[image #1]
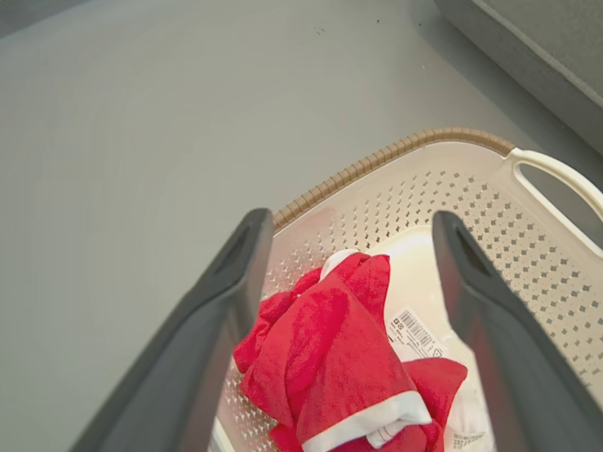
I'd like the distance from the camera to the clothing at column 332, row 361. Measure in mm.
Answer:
The depth is 283 mm.
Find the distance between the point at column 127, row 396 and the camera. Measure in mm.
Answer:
About 66 mm.
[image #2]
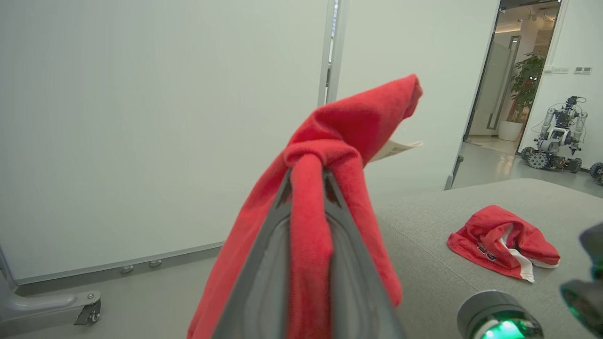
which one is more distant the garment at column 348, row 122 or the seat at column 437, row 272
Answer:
It's the seat.
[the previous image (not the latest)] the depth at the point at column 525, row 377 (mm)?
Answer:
I'd estimate 64 mm.
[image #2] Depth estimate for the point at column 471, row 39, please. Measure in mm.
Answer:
Close to 1147 mm.
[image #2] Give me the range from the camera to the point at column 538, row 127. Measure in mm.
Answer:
Estimated at 3172 mm.
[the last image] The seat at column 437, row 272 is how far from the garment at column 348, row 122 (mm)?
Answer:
Around 522 mm, point to point.
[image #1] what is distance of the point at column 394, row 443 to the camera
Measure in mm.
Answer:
About 268 mm from the camera.
